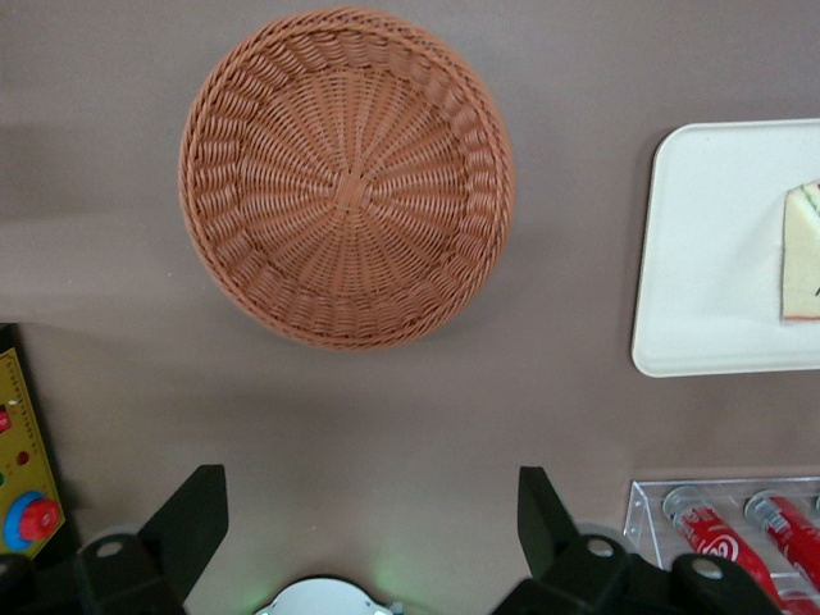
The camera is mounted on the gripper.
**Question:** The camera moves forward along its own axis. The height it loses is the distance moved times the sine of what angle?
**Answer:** 71°

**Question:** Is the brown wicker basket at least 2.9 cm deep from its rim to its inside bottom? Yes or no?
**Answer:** Yes

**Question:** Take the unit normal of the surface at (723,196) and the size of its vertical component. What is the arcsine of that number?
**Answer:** 90°

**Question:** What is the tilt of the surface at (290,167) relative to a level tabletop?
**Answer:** 2°

